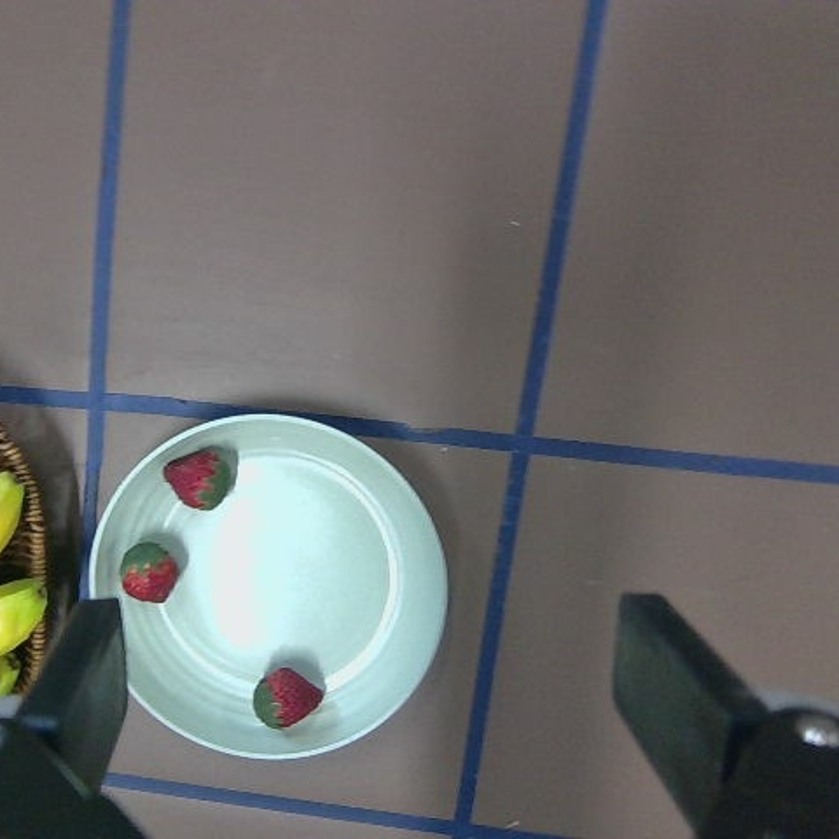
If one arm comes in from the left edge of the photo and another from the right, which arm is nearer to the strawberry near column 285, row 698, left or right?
Left.

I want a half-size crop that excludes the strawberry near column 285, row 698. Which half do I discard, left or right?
Left.

